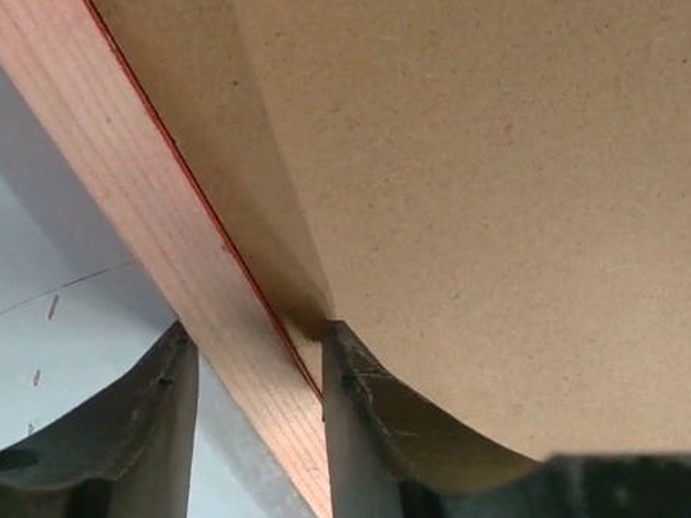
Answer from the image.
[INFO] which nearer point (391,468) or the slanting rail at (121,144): Point (391,468).
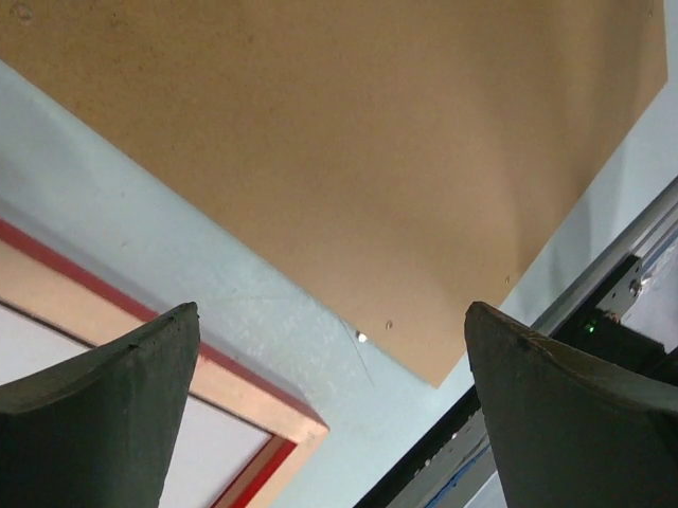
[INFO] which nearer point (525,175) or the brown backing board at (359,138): The brown backing board at (359,138).
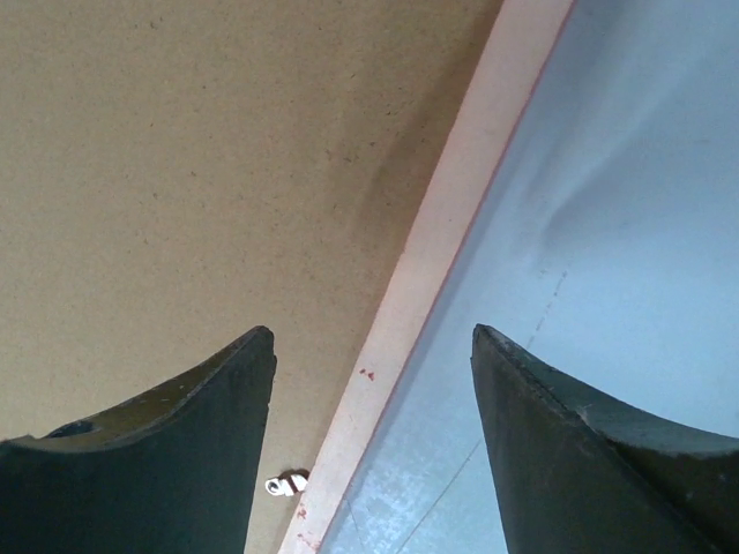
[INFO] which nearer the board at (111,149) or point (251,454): Point (251,454).
